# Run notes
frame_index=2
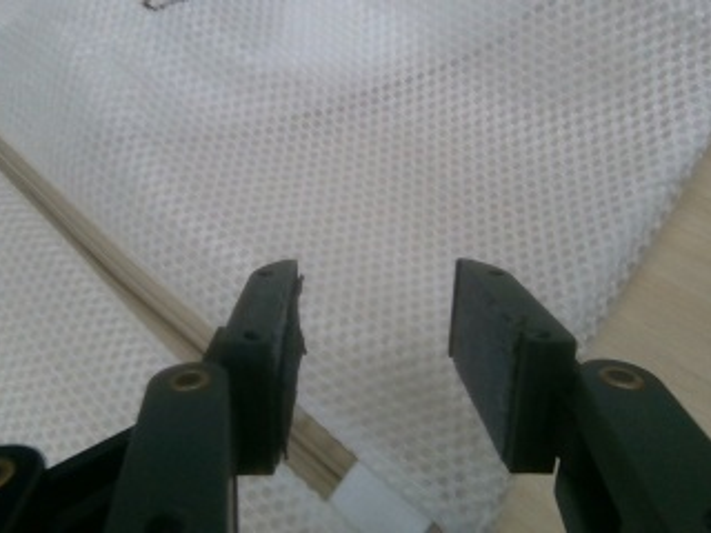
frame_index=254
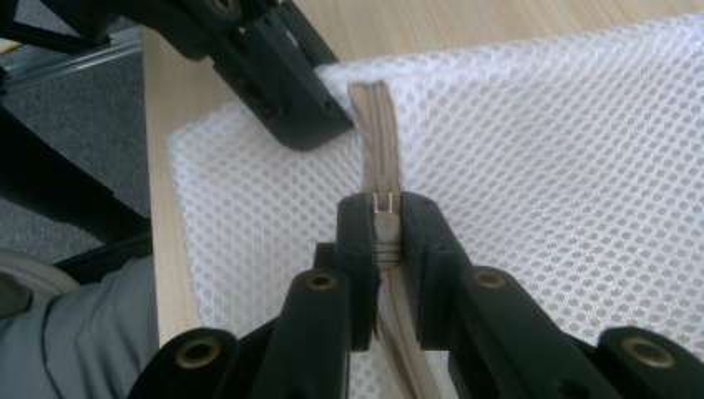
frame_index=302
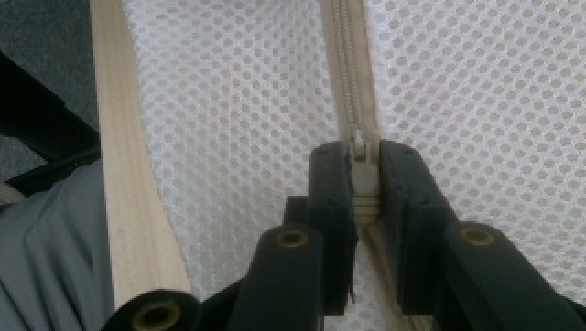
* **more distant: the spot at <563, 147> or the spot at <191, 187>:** spot at <191, 187>
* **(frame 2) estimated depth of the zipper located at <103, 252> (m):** 0.182
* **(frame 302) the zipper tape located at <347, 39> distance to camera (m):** 0.105
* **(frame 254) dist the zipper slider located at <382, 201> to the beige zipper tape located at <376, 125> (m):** 0.023
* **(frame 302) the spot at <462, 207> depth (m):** 0.097
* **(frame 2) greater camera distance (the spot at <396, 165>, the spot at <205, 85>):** spot at <205, 85>
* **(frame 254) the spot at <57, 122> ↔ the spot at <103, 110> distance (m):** 0.140
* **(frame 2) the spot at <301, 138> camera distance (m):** 0.197
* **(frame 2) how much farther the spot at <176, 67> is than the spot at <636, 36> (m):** 0.039
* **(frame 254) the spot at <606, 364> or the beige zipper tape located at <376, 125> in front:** spot at <606, 364>
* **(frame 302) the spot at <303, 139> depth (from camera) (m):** 0.110
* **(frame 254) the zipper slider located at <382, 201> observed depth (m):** 0.101
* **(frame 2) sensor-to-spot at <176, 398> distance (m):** 0.061
